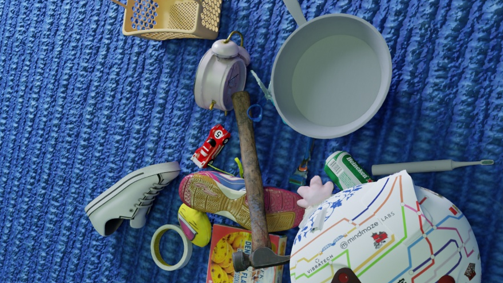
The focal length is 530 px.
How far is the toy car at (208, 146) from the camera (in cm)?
104.7
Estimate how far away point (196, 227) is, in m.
1.010
